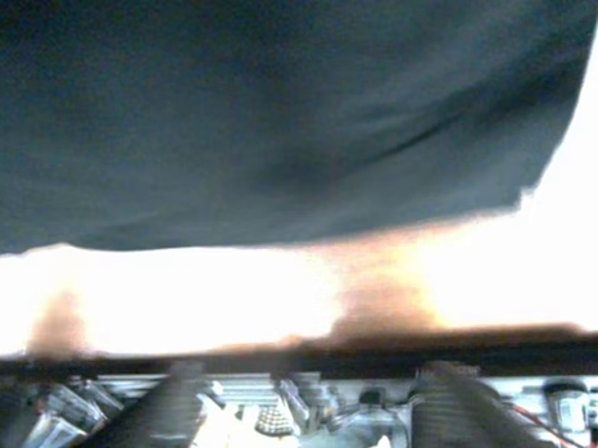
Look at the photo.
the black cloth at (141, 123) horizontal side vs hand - left
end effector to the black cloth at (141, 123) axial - 13.2 cm
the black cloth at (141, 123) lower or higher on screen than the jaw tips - higher
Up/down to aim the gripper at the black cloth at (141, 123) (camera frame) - up
